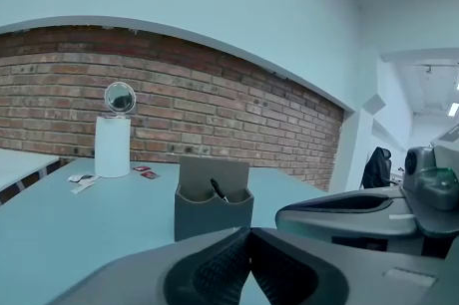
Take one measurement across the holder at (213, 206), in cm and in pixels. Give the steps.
True size ≈ 15.0 cm
Opposite edges: (174, 198), (252, 201)
Size in pixels = √((252 - 174)² + (201 - 198)²) = 78 px
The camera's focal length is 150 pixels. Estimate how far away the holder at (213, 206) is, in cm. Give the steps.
Distance from the camera = focal length · true size / size in pixels = 150 · 15.0 / 78 = 28.8 cm
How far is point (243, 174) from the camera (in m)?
0.341
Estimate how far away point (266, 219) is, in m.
0.394
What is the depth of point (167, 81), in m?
0.649
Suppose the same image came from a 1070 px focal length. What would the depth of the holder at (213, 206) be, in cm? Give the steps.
Distance from the camera = focal length · true size / size in pixels = 1070 · 15.0 / 78 = 205.8 cm
